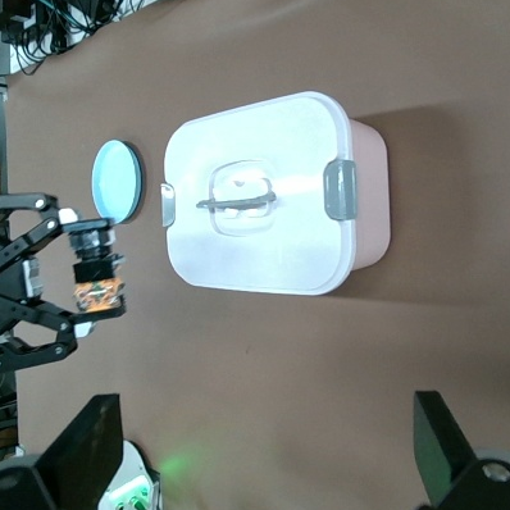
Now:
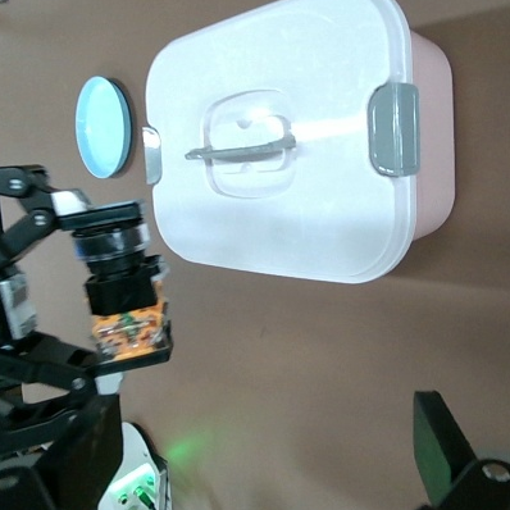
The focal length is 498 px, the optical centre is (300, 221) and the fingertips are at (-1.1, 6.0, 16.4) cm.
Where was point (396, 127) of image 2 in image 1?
[341, 188]
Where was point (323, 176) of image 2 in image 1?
[294, 220]
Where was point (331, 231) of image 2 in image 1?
[299, 258]
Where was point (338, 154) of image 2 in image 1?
[305, 205]
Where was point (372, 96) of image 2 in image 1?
[326, 168]
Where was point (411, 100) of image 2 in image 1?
[351, 171]
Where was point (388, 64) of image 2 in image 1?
[336, 147]
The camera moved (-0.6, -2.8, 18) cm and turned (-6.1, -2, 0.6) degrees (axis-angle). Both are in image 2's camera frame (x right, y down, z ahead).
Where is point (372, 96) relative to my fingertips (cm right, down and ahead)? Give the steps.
Match in image 1: (326, 168)
Lens distortion: small
Without the rotation = (326, 168) rotated by (6.1, 2, -0.6) degrees = (343, 113)
Parallax in x = 343 - 372 = -29 px
Pixels from centre = 343 - 300 = 43 px
Depth = (focal length * move right - pixels from centre * move ahead) / parallax = (498 * (-0.6) - 43 * 18) / (-29) = (-298.8 - 774) / (-29) = -1072.8 / (-29) = 37.0 cm
Right of the camera = (x - centre x) * depth / focal length = (372 - 300) * 37.0 / 498 = 5.3 cm
Down from the camera = (y - centre y) * depth / focal length = (96 - 221) * 37.0 / 498 = -9.3 cm
Offset = (right, down, depth) - fingertips = (5.3, -9.3, 37.0) - (-1.1, 6.0, 16.4) = (6.4, -15.3, 20.6) cm
If I closed now, would that point be between the fingertips? no
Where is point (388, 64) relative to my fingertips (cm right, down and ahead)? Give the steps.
Match in image 1: (336, 147)
Lens distortion: small
Without the rotation = (336, 147) rotated by (6.1, 2, -0.6) degrees = (353, 91)
Parallax in x = 353 - 388 = -35 px
Pixels from centre = 353 - 300 = 53 px
Depth = (focal length * move right - pixels from centre * move ahead) / parallax = (498 * (-0.6) - 53 * 18) / (-35) = (-298.8 - 954) / (-35) = -1252.8 / (-35) = 35.8 cm
Right of the camera = (x - centre x) * depth / focal length = (388 - 300) * 35.8 / 498 = 6.3 cm
Down from the camera = (y - centre y) * depth / focal length = (64 - 221) * 35.8 / 498 = -11.3 cm
Offset = (right, down, depth) - fingertips = (6.3, -11.3, 35.8) - (-1.1, 6.0, 16.4) = (7.4, -17.3, 19.4) cm
If I closed now, would that point be between the fingertips? no
